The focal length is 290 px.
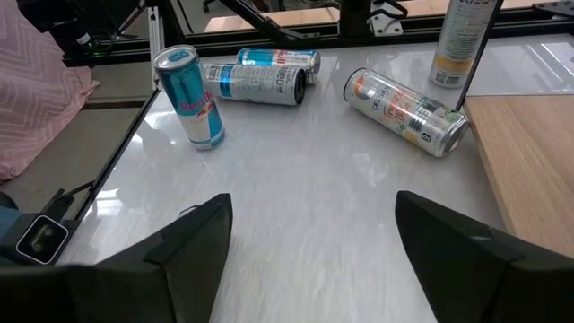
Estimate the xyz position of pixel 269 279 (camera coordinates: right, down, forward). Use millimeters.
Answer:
(-16, 120, 289)

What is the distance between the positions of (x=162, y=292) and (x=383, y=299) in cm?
25.5

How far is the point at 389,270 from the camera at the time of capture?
27.9cm

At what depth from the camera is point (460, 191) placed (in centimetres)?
32.4

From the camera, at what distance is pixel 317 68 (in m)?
0.47

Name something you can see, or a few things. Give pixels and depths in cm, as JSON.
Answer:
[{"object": "upright can", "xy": [189, 97], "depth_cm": 35.2}]

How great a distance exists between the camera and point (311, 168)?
0.38m

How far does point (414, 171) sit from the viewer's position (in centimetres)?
34.9

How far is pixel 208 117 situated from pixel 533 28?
0.56 meters

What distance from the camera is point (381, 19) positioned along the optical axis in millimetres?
553

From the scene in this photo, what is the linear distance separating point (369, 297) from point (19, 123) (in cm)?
219.7

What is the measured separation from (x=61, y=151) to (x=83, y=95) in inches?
21.95

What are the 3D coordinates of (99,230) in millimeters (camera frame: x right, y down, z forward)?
(-230, 87, 355)

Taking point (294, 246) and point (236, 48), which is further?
point (236, 48)

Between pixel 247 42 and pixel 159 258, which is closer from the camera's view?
pixel 159 258

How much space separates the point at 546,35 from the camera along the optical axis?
0.50m

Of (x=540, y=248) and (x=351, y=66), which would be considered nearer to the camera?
(x=540, y=248)

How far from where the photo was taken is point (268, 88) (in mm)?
429
